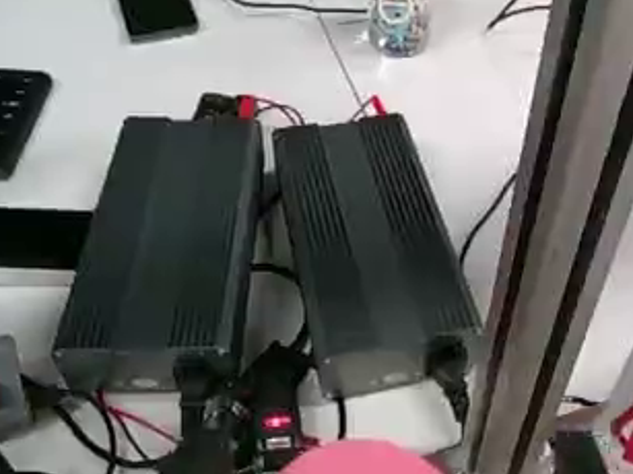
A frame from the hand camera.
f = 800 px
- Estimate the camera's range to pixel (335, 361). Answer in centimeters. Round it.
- Approximately 57 cm
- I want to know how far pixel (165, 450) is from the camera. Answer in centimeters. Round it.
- Approximately 58 cm
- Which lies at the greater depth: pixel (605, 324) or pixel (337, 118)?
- Pixel (337, 118)
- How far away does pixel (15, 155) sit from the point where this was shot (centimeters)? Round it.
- Approximately 77 cm
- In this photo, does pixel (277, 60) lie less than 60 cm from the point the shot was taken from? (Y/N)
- N
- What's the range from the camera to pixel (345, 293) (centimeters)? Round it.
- Approximately 60 cm
